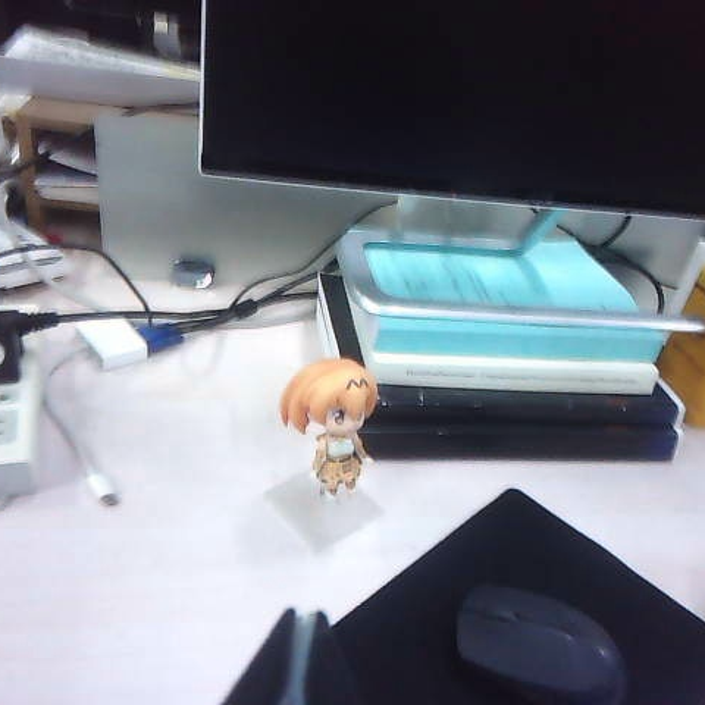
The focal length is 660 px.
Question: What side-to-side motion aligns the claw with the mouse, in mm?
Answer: 96 mm to the right.

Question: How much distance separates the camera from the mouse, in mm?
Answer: Close to 374 mm.

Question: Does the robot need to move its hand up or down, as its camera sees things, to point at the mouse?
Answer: Looks like down.

